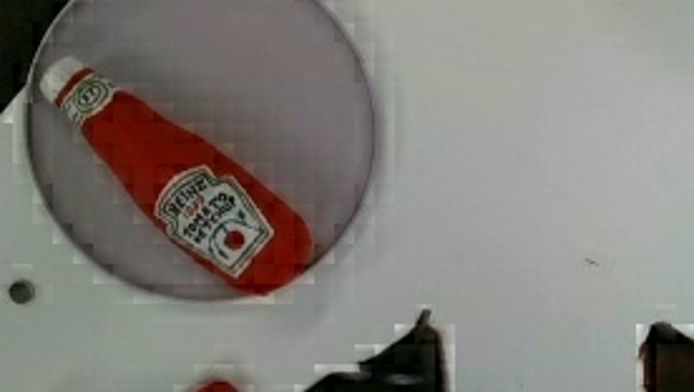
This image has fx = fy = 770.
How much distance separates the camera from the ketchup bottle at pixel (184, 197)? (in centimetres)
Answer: 51.7 centimetres
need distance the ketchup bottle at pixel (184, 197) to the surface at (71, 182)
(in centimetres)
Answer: 10.1 centimetres
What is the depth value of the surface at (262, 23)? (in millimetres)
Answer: 564 millimetres
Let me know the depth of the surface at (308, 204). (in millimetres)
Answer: 565 millimetres
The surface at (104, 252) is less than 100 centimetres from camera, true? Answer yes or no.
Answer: yes
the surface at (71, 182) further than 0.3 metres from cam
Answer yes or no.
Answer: yes
